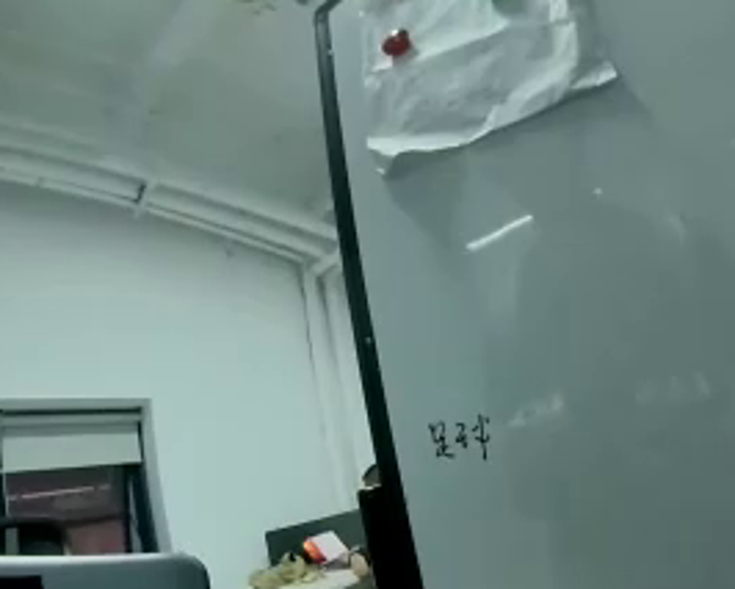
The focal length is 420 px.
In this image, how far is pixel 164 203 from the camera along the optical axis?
2.356 m

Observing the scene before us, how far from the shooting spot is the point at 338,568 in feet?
5.923

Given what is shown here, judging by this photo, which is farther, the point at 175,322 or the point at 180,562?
the point at 175,322

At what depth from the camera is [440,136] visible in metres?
0.335

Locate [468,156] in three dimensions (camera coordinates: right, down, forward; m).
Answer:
(0.071, -0.105, 0.313)

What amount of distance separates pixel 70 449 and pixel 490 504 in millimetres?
2318

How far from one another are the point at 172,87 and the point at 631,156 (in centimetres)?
291.3

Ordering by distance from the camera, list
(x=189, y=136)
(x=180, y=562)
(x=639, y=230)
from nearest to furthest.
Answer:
(x=180, y=562)
(x=639, y=230)
(x=189, y=136)

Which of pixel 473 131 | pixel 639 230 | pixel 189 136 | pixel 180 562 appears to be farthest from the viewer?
pixel 189 136

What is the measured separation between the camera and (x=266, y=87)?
8.893ft

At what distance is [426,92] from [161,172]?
2.290m

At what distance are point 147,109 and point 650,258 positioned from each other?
10.060 feet

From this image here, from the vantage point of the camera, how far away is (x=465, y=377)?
27.2 centimetres

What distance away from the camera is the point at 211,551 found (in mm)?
1849

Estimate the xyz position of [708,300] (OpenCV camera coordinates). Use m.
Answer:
(0.179, -0.008, 0.182)

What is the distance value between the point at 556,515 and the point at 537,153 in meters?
0.239

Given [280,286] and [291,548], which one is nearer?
[291,548]

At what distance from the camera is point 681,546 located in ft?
0.505

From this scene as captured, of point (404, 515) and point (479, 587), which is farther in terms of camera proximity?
point (404, 515)

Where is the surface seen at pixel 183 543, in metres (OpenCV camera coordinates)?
(-0.971, 1.154, 1.804)

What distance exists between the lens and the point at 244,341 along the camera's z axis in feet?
8.539

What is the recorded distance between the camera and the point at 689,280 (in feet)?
0.628

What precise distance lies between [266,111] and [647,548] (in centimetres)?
314.9
